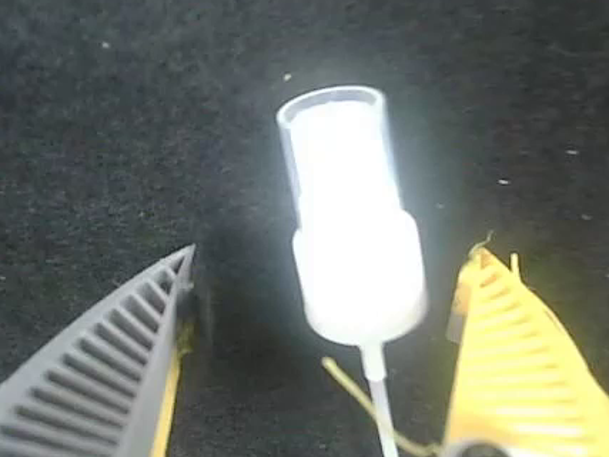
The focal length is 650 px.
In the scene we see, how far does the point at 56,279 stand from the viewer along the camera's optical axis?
0.13 m

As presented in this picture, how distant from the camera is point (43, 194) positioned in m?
0.12

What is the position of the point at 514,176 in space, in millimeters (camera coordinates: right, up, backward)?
(38, 10, -121)

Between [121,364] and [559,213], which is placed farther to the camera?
[559,213]

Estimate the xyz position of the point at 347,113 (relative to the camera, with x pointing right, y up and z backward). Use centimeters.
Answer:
(0.7, 1.9, -10.9)

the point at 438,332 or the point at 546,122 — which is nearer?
the point at 546,122

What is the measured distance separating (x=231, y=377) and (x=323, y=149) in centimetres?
6.1

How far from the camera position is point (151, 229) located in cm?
12.2

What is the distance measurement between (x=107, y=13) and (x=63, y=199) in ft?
0.12

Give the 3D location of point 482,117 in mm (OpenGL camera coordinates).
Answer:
(31, 19, -114)

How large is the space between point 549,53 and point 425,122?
23 mm

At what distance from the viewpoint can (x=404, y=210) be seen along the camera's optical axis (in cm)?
12.3

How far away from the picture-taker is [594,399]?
0.09 m

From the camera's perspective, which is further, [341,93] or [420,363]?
[420,363]

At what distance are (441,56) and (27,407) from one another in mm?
82

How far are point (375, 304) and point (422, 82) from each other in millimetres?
38

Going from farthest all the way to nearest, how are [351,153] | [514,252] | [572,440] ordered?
[514,252] > [351,153] > [572,440]

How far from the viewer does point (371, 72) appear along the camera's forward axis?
0.356 ft

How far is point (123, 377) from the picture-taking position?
3.72 inches

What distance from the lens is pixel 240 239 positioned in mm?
125

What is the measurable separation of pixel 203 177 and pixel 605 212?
7.6 centimetres

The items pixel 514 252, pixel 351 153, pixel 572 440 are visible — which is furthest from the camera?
pixel 514 252

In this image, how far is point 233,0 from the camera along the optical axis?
0.10 m
